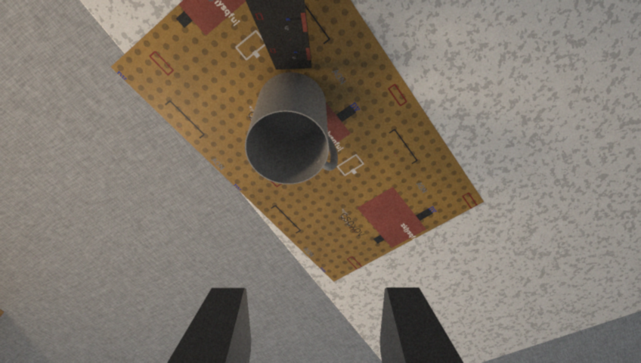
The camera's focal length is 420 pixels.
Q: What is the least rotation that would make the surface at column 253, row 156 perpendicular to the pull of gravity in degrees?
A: 90
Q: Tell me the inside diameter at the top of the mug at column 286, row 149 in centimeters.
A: 9
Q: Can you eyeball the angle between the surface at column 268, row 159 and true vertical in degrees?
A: 0
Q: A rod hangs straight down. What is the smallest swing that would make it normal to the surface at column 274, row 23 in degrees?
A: 57
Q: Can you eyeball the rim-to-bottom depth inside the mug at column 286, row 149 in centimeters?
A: 12
